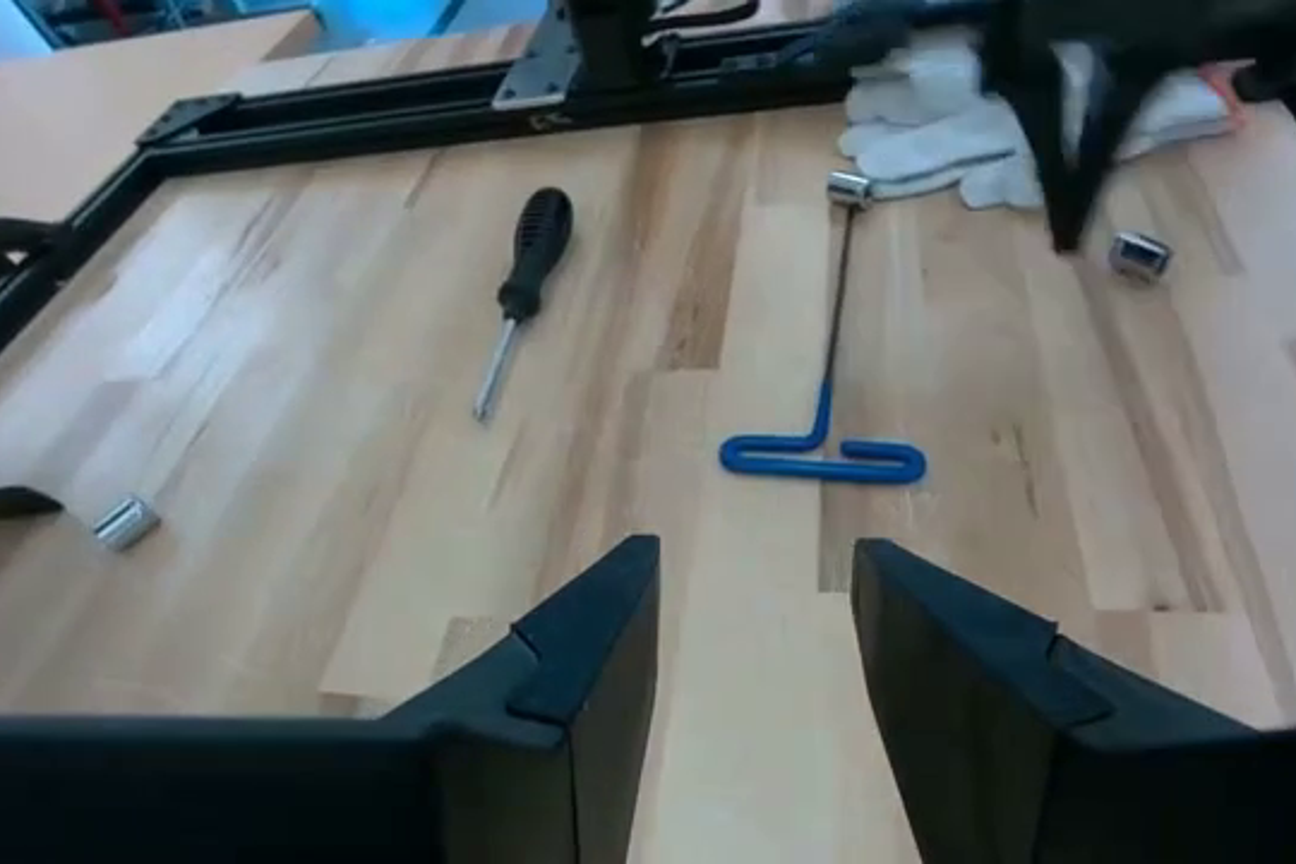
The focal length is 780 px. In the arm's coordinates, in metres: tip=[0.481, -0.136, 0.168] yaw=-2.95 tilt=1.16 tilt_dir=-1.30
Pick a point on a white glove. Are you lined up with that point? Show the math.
White glove: at (944, 130)
Going straight down, the gripper lands: below the image
Error right in the image ≈ 0.111 m
Error up in the image ≈ 0.347 m
Image right, in the arm's axes = (cos(yaw), sin(yaw)) = (cos(-2.95), sin(-2.95)) = (-0.982, -0.190)
Image up, in the arm's axes = (-sin(yaw), cos(yaw)) = (0.190, -0.982)
Move = error right × image right + error up × image up = 0.111 × (-0.982, -0.190) + 0.347 × (0.190, -0.982) = (-0.043, -0.362) m
Target = tip + move = (0.481, -0.136) + (-0.043, -0.362) = (0.438, -0.498) m
Length of the move = √((-0.043)² + (-0.362)²) = 0.365 m
Lined up (within 0.02 m)? 0.365 ≥ 0.02, so no
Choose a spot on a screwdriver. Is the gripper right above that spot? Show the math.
Screwdriver: at (524, 277)
Going straight down, the gripper lands: below the image
Error right in the image ≈ -0.112 m
Error up in the image ≈ 0.272 m
Image right, in the arm's axes = (cos(yaw), sin(yaw)) = (cos(-2.95), sin(-2.95)) = (-0.982, -0.190)
Image up, in the arm's axes = (-sin(yaw), cos(yaw)) = (0.190, -0.982)
Move = error right × image right + error up × image up = -0.112 × (-0.982, -0.190) + 0.272 × (0.190, -0.982) = (0.162, -0.246) m
Target = tip + move = (0.481, -0.136) + (0.162, -0.246) = (0.643, -0.382) m
Length of the move = √(0.162² + (-0.246)²) = 0.295 m
Lined up (within 0.02 m)? 0.295 ≥ 0.02, so no
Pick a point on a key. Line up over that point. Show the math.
Key: at (822, 428)
Going straight down, the gripper lands: below the image
Error right in the image ≈ 0.023 m
Error up in the image ≈ 0.164 m
Image right, in the arm's axes = (cos(yaw), sin(yaw)) = (cos(-2.95), sin(-2.95)) = (-0.982, -0.190)
Image up, in the arm's axes = (-sin(yaw), cos(yaw)) = (0.190, -0.982)
Move = error right × image right + error up × image up = 0.023 × (-0.982, -0.190) + 0.164 × (0.190, -0.982) = (0.009, -0.165) m
Target = tip + move = (0.481, -0.136) + (0.009, -0.165) = (0.490, -0.301) m
Length of the move = √(0.009² + (-0.165)²) = 0.165 m
Already lined up (within 0.02 m)? 0.165 ≥ 0.02, so no
